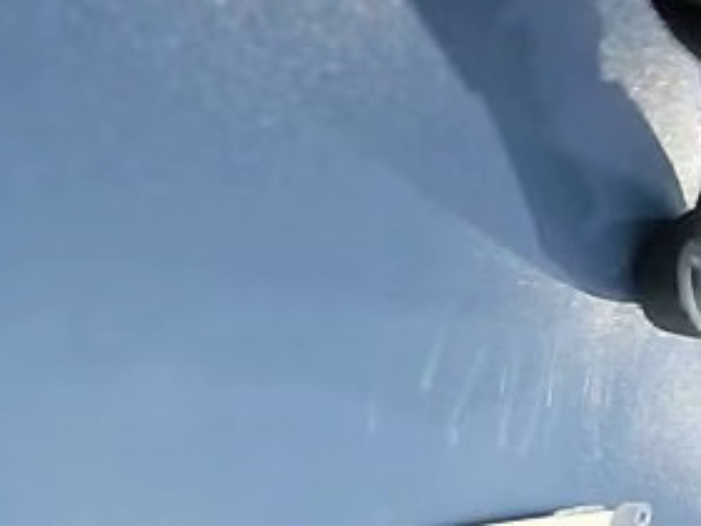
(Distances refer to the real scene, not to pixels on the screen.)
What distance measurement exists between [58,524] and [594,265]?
7.9 centimetres

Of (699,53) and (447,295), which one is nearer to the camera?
(699,53)

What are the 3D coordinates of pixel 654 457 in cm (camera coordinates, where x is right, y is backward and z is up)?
(5.1, -13.1, -3.2)

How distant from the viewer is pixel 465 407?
0.372 ft

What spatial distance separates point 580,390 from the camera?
0.12 metres

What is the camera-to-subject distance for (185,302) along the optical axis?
94 millimetres

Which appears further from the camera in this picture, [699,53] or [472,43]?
[472,43]

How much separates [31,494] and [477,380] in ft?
0.20

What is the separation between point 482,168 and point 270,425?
4.4 centimetres

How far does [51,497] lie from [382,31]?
0.225 feet

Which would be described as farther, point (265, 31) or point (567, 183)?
point (567, 183)

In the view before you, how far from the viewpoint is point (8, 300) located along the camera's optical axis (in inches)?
3.44

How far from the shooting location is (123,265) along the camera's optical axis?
0.09 metres

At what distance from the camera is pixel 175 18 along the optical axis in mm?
84

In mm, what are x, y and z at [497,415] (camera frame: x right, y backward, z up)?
(22, -117, -22)

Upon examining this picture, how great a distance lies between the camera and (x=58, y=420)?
0.310 feet

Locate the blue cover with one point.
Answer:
(76, 195)

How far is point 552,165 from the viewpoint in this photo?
0.11 m
